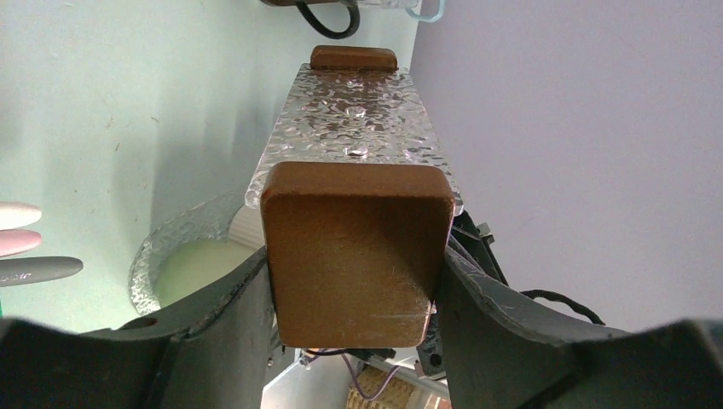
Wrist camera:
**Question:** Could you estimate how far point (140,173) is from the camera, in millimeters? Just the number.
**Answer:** 297

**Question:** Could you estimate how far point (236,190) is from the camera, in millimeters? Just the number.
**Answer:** 400

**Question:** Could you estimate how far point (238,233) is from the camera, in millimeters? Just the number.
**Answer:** 389

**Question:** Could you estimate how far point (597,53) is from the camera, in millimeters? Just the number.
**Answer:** 679

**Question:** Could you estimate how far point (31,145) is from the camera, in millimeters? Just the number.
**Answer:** 229

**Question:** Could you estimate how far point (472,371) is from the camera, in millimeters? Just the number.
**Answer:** 98

